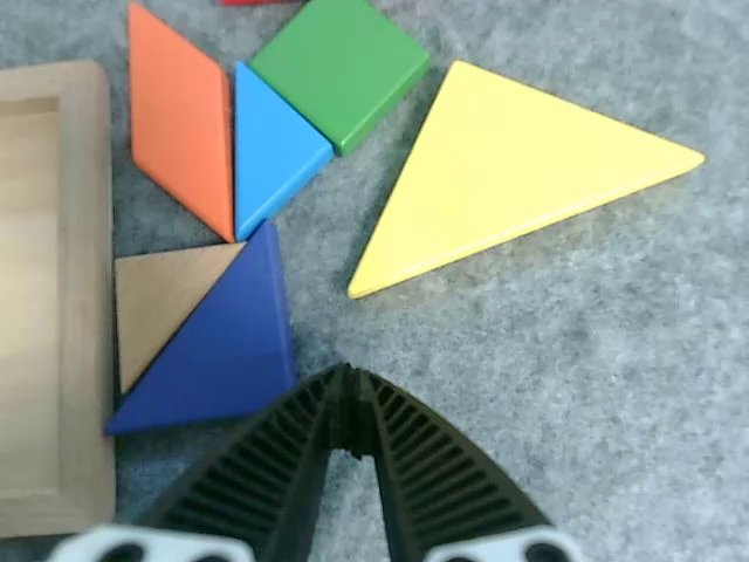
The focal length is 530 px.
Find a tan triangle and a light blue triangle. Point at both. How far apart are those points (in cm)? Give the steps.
Tan triangle: at (158, 299), depth ≈ 13.0 cm
Light blue triangle: at (272, 145), depth ≈ 13.5 cm
Offset in the image plane ≈ 4.7 cm
Depth offset = 13.5 - 13.0 = 0.5 cm
Distance = sqrt(offset in the image plane^2 + depth offset^2) = sqrt(4.7^2 + 0.5^2) = 4.7 cm
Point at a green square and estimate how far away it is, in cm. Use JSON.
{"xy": [341, 69], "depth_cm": 13.9}
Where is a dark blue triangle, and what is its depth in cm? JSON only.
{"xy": [228, 344], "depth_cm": 12.7}
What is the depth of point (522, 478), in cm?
13.0
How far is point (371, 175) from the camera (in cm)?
14.2
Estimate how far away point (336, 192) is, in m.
0.142
